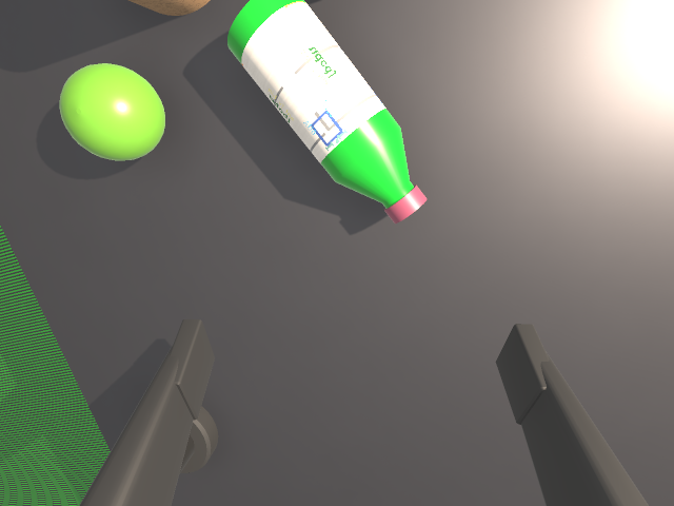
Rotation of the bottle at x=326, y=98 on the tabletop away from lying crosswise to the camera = 50°
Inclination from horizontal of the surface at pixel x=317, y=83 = 12°
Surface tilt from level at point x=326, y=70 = 32°
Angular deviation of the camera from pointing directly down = 19°
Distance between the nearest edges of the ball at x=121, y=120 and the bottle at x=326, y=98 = 0.072 metres
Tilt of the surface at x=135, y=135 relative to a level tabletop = 63°
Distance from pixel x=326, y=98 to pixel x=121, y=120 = 0.151 metres
